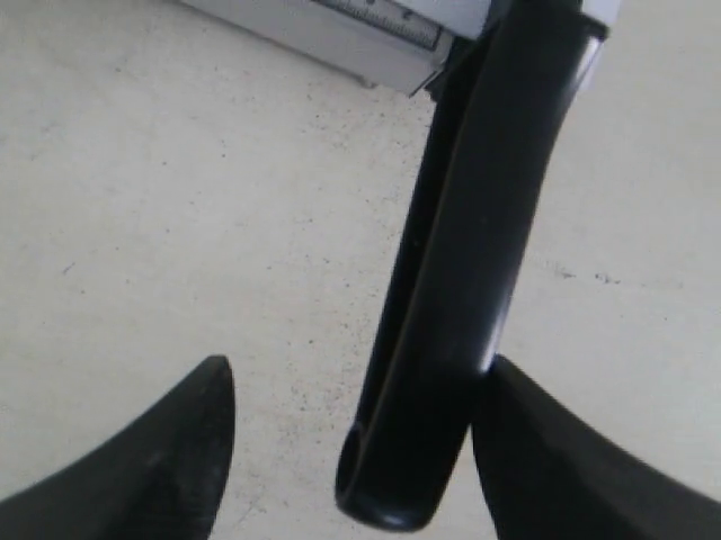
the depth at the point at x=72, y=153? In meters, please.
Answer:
Roughly 0.169 m.
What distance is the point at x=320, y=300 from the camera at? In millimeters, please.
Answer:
180 mm, roughly.
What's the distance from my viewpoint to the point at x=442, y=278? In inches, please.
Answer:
I'd say 4.0 in.
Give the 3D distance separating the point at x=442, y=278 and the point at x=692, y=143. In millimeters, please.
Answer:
Estimated: 147 mm.
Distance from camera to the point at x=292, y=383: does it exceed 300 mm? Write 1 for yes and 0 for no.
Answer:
0
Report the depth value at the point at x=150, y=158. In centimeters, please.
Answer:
About 17.2 cm from the camera.
